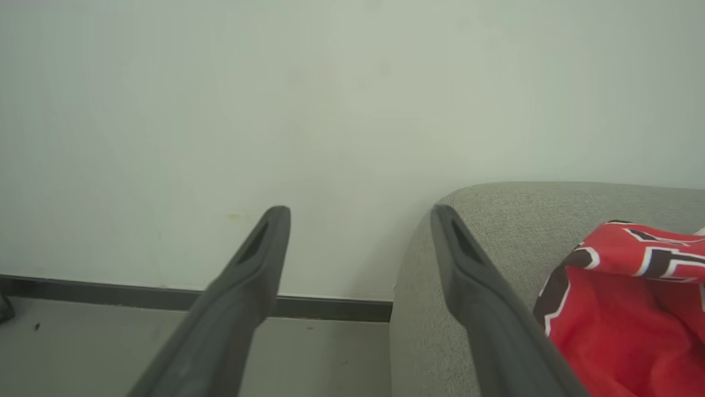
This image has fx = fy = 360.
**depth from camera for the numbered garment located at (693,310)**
About 5.7 inches.

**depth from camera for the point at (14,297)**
About 25.7 inches.

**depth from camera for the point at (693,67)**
About 13.9 inches.

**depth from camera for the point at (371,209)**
About 19.6 inches.

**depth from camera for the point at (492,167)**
About 17.4 inches.

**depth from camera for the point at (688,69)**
About 13.9 inches.

